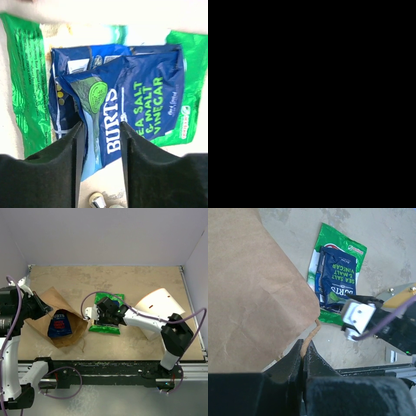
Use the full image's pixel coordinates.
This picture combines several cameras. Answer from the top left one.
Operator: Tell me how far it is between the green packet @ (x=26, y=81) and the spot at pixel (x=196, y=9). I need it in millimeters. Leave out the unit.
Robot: 252
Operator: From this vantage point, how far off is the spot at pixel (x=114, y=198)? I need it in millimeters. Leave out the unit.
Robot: 316
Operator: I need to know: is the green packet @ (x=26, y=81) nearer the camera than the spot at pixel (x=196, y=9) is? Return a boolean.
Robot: True
